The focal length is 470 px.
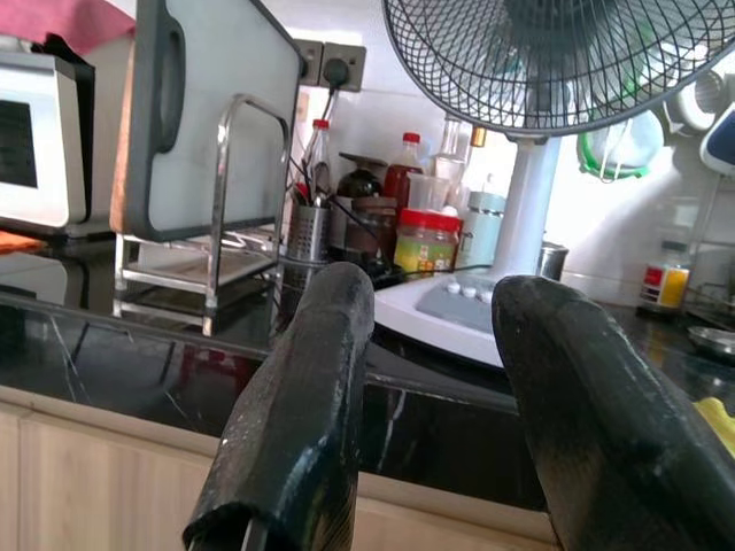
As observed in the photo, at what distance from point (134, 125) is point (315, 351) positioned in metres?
0.402

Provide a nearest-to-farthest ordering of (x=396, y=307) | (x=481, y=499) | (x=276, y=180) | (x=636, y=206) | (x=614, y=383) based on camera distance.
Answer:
1. (x=614, y=383)
2. (x=481, y=499)
3. (x=396, y=307)
4. (x=276, y=180)
5. (x=636, y=206)

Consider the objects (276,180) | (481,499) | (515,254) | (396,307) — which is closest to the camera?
(481,499)

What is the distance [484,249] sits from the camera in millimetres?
679

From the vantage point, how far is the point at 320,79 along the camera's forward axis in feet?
2.900

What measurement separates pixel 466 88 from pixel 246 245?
0.396 meters

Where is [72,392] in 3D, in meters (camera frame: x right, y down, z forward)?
(-0.261, 0.116, 0.411)

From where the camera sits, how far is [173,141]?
43.1 cm

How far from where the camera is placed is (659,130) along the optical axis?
2.573 feet

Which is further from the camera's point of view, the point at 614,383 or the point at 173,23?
the point at 173,23

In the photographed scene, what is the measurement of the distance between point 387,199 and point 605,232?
414mm

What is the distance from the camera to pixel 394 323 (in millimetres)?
442

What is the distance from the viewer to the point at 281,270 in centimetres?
68.6

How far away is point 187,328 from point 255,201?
0.289m

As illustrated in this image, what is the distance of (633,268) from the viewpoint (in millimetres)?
844

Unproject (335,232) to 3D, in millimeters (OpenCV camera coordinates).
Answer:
(-51, -56, 821)

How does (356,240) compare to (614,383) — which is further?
(356,240)

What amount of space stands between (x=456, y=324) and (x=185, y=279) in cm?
27.4

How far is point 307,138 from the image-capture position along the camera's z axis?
91.5 centimetres

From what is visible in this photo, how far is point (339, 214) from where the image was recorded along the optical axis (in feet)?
2.670

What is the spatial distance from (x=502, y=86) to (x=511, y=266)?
0.197 metres

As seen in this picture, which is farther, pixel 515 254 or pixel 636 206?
pixel 636 206

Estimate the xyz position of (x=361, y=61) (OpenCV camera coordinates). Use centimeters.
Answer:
(-0.6, -37.9, 86.7)
